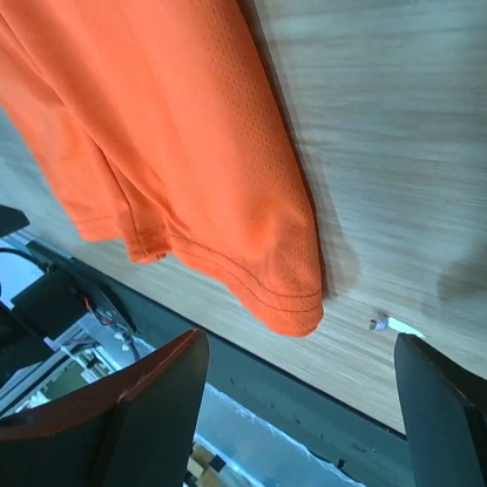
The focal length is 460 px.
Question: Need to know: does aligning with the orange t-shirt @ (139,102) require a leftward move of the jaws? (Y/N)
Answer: Y

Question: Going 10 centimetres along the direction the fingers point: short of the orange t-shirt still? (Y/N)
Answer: N

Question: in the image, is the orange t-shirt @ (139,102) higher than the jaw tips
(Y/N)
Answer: Y

